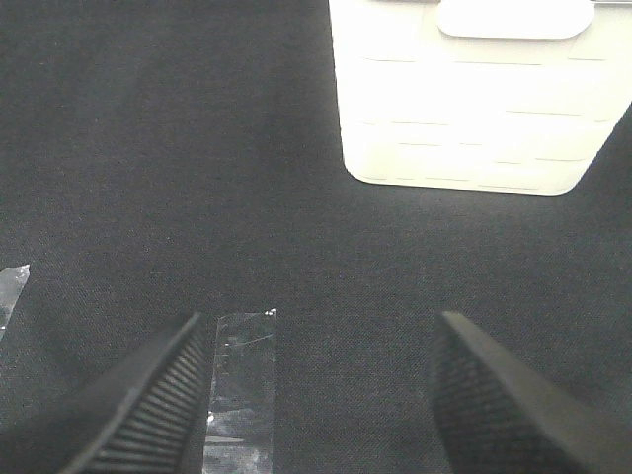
Question: Pick the nearer of the spot at column 430, row 69 and the spot at column 148, row 116.
Answer: The spot at column 430, row 69.

Question: Distance of the spot at column 28, row 70 from the lens? Measure in cm.
Answer: 56.7 cm.

Question: Now find how far the spot at column 611, row 386 is from the spot at column 148, row 116. Measure in cm.
Answer: 46.8 cm.

Question: Estimate the distance from the camera to the spot at column 281, row 88. Measure in cm.
Answer: 54.0 cm.

Question: Depth reading at the spot at column 140, row 65? Measure in cm.
Answer: 57.2 cm.

Question: Along the viewing direction, how far away is the spot at column 611, row 386? Measure in cm.
Answer: 33.2 cm.

Question: Find the distance between the spot at column 243, row 153 and the camera. Measure in cm.
Answer: 47.9 cm.

